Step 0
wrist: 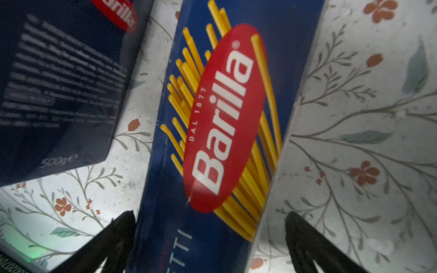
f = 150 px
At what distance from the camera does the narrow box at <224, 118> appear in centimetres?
7.1

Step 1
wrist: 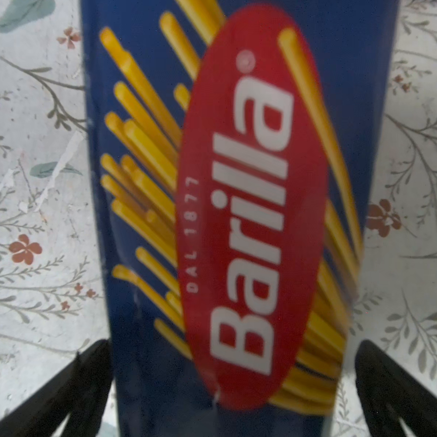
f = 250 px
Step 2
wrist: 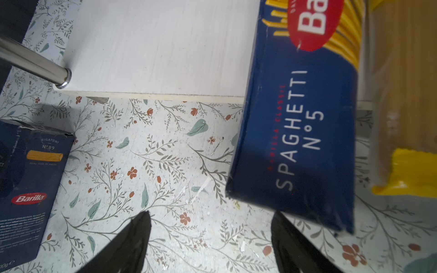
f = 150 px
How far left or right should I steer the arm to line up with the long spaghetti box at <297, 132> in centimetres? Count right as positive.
+5.1

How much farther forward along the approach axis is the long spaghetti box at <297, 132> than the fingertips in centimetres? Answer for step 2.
1.6

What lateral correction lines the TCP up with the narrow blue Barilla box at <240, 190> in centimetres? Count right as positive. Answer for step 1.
+0.2

